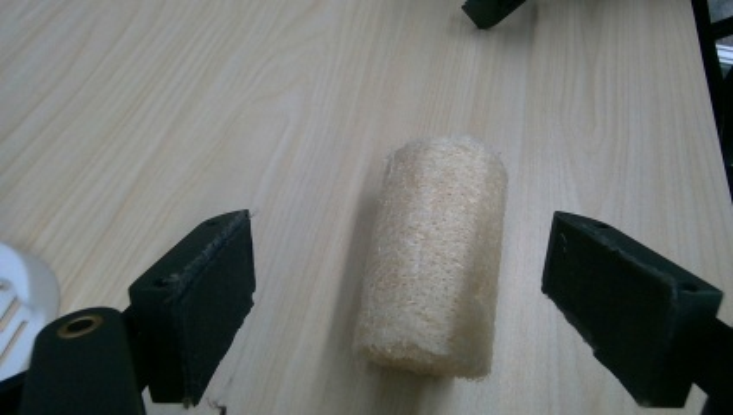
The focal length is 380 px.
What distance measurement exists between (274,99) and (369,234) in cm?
9.6

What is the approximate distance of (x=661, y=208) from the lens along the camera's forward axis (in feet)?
0.60

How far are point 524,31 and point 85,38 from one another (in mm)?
270

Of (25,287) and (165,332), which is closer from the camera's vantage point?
(165,332)

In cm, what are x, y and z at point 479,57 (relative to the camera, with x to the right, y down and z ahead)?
(6.8, -9.1, 22.6)

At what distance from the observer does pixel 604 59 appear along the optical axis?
22.7 cm

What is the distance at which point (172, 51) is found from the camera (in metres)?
0.22

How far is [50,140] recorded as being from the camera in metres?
0.19

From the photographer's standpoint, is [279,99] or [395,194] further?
[279,99]

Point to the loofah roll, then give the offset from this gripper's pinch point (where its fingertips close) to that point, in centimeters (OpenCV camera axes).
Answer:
(438,255), offset (1.3, 0.8, 0.7)

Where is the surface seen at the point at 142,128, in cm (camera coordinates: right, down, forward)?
(-11.9, -4.2, 19.7)

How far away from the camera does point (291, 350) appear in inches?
5.97

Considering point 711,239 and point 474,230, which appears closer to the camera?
point 474,230

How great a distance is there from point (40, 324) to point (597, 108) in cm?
28.6

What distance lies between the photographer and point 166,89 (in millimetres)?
209

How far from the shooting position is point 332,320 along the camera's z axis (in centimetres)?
15.7

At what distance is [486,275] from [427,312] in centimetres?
2.6

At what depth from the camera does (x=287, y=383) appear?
14.6 cm
